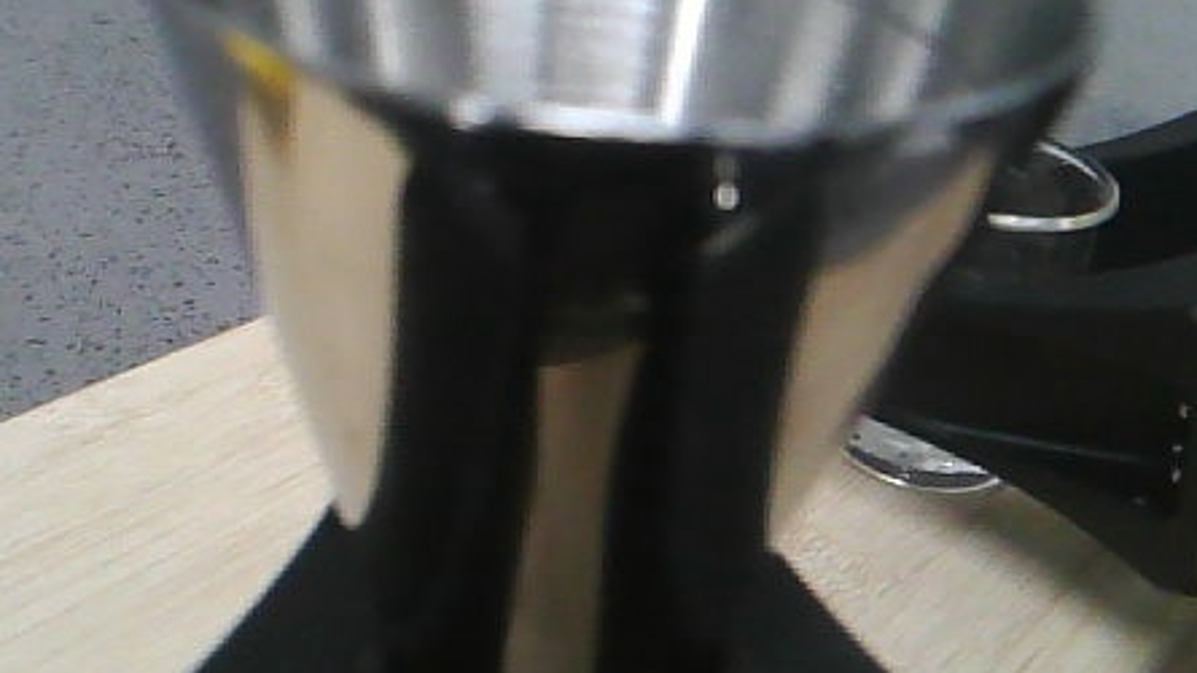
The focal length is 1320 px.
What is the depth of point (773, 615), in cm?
8.2
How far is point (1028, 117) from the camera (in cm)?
6.2
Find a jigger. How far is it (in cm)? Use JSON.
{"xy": [714, 219], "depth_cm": 5.0}
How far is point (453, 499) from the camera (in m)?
0.061
